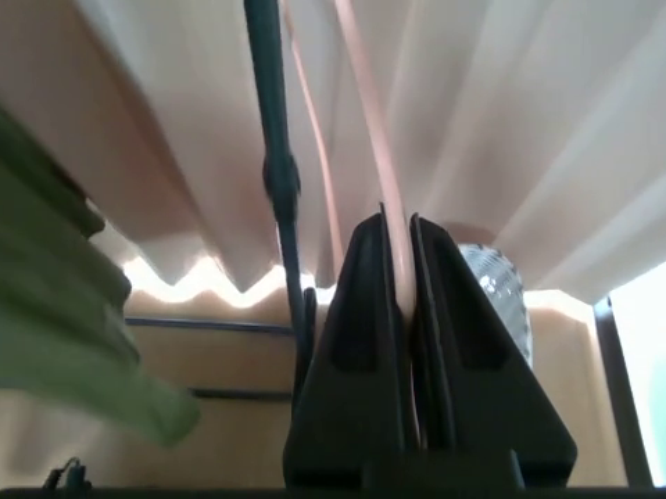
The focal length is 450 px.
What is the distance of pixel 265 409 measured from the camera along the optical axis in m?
1.033

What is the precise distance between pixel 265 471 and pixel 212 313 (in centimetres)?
37.4

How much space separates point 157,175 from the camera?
0.783m

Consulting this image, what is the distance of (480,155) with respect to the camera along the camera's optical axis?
0.704 m

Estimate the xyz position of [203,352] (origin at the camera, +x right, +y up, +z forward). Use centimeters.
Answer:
(-29.9, -23.9, 107.1)

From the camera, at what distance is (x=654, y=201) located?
0.770 metres

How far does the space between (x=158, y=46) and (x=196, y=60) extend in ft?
0.134

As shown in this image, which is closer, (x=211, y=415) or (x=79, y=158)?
(x=79, y=158)

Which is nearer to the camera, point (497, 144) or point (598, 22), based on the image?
point (598, 22)

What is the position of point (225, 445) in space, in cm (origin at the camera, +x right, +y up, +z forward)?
(-23.3, -42.8, 100.2)

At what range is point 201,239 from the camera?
1.005 m

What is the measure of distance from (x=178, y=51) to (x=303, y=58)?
0.141 m

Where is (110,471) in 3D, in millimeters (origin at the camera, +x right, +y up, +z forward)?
(-463, -465, 972)

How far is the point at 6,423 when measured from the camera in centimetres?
99.7

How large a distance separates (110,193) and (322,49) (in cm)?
43.9

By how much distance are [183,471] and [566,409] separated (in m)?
0.908

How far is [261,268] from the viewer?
1.087 meters

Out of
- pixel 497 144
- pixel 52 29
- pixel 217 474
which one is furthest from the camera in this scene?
pixel 217 474

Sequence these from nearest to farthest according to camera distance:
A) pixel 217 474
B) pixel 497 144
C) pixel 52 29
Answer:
pixel 52 29
pixel 497 144
pixel 217 474

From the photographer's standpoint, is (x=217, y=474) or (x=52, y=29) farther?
(x=217, y=474)

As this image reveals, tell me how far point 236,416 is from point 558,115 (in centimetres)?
87.6

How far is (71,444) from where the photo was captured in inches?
38.88

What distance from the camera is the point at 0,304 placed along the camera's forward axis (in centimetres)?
36.1
